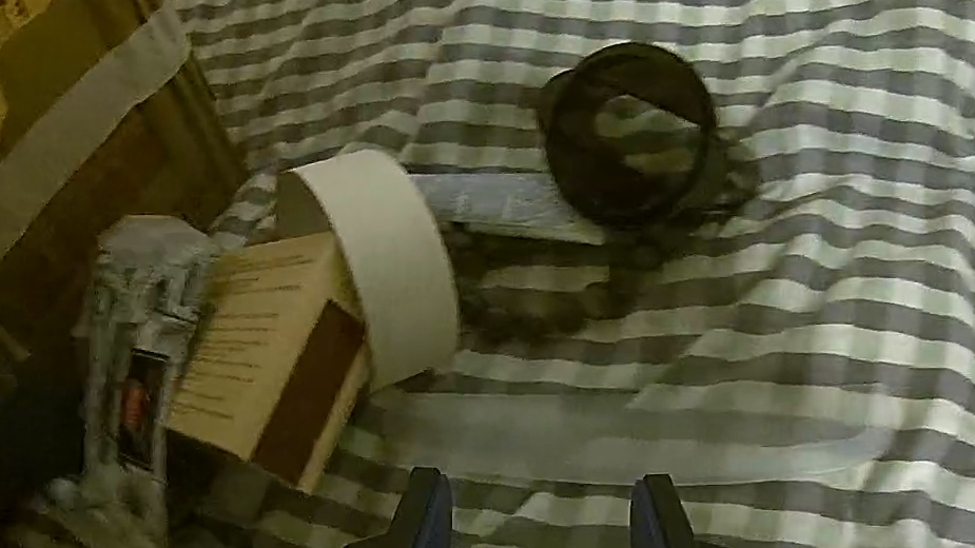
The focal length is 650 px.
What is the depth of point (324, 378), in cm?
17.4
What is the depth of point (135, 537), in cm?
18.6
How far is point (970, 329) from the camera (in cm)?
15.8
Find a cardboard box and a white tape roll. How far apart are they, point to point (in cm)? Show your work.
Cardboard box: at (275, 377), depth ≈ 16.2 cm
White tape roll: at (363, 196), depth ≈ 18.4 cm
Difference across the image ≈ 5.5 cm
Depth difference = 18.4 − 16.2 = 2.2 cm
Distance = √(difference across the image² + depth difference²) = √(5.5² + 2.2²) = 5.9 cm
